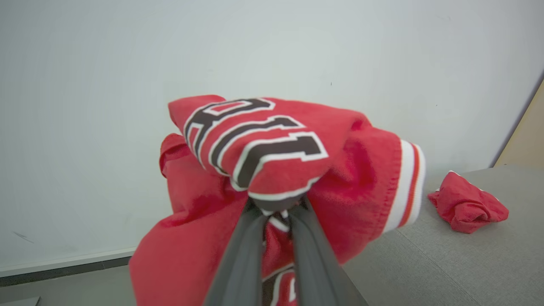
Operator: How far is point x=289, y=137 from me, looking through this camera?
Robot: The camera is separated from point x=289, y=137 by 8.4 cm.
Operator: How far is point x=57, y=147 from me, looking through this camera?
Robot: The camera is separated from point x=57, y=147 by 46.6 cm.
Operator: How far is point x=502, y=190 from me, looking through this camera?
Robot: The camera is separated from point x=502, y=190 by 59.5 cm.
